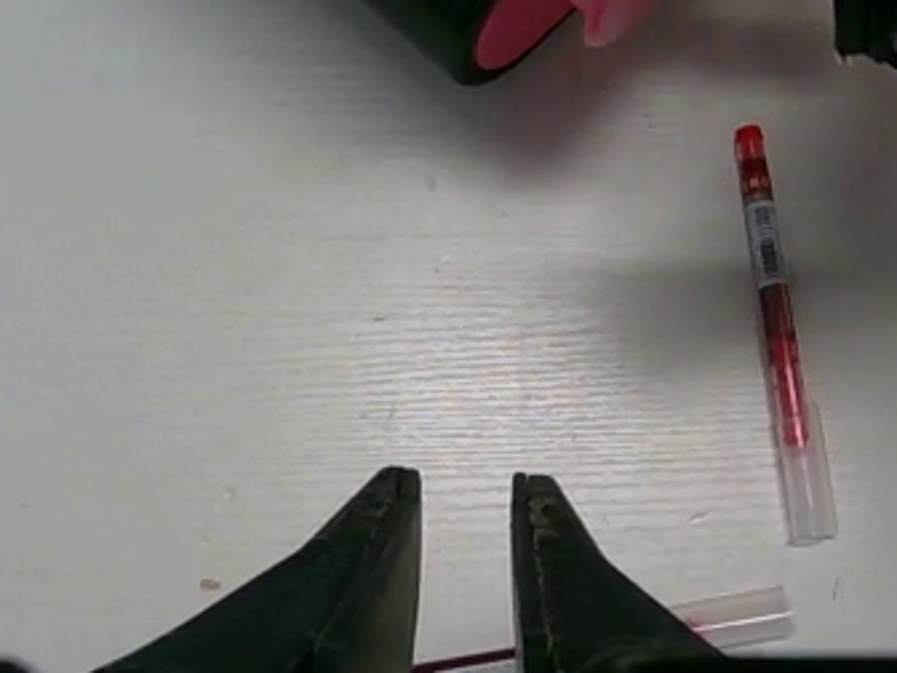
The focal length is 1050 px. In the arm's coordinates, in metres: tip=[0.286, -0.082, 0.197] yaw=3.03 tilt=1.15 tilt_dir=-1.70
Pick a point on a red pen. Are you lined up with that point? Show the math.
Red pen: pixel (807, 500)
Going straight down, the gripper lands at: (466, 588)
Error right in the picture ≈ 0.109 m
Error up in the picture ≈ 0.027 m
Picture right, in the arm's axes = (cos(yaw), sin(yaw)) = (cos(3.03), sin(3.03)) = (-0.994, 0.111)
Picture up, in the arm's axes = (-sin(yaw), cos(yaw)) = (-0.111, -0.994)
Move = error right × picture right + error up × picture up = 0.109 × (-0.994, 0.111) + 0.027 × (-0.111, -0.994) = (-0.111, -0.015) m
Target = tip + move = (0.286, -0.082) + (-0.111, -0.015) = (0.175, -0.097) m
Length of the move = √((-0.111)² + (-0.015)²) = 0.112 m
Lined up (within 0.02 m)? 0.112 ≥ 0.02, so no
